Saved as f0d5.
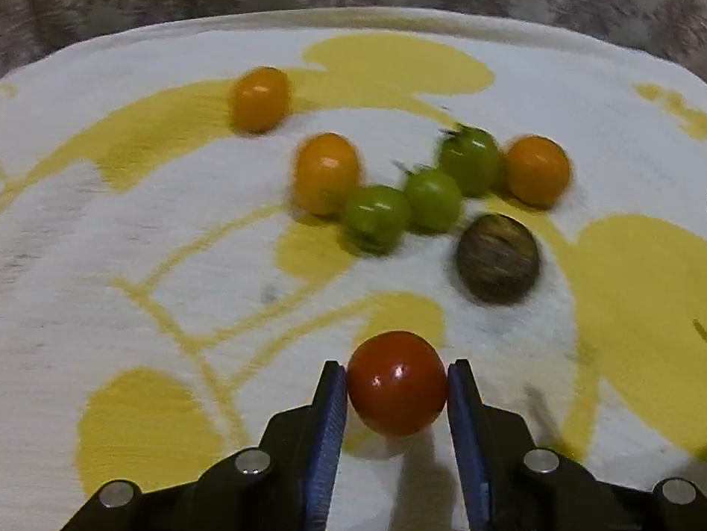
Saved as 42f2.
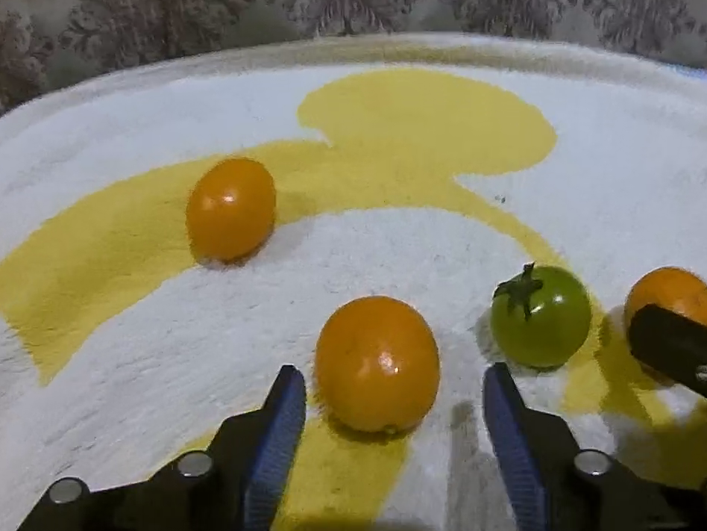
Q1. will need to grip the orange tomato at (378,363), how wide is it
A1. 3.7 centimetres

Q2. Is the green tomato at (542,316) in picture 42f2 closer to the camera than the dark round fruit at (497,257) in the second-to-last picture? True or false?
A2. true

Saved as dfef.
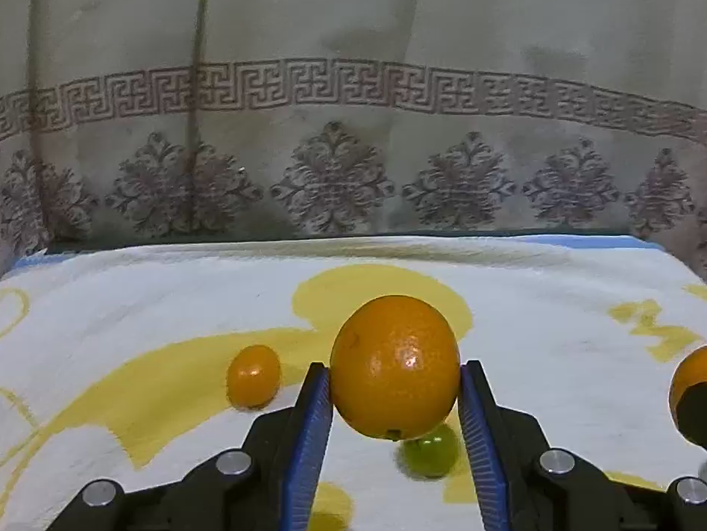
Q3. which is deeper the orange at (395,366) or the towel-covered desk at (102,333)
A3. the towel-covered desk

